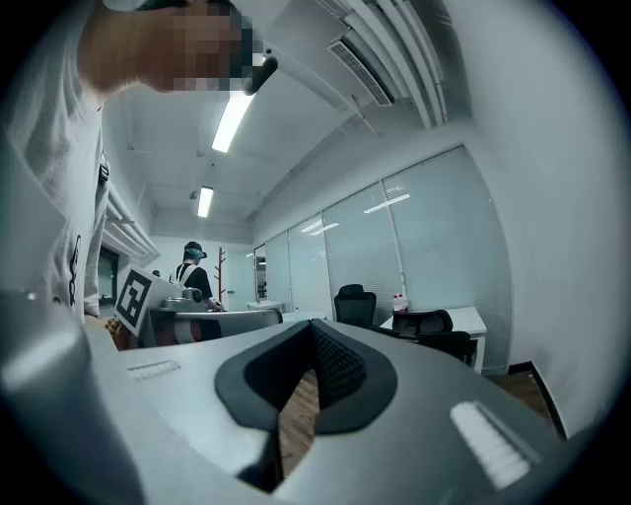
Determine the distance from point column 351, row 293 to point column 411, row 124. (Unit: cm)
236.5 centimeters
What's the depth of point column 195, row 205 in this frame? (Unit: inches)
132.9 inches
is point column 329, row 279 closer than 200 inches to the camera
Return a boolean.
true
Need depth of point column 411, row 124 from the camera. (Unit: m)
1.425 meters
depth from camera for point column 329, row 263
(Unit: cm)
241.6 centimeters
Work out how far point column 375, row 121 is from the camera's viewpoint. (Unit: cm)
180.5 centimeters
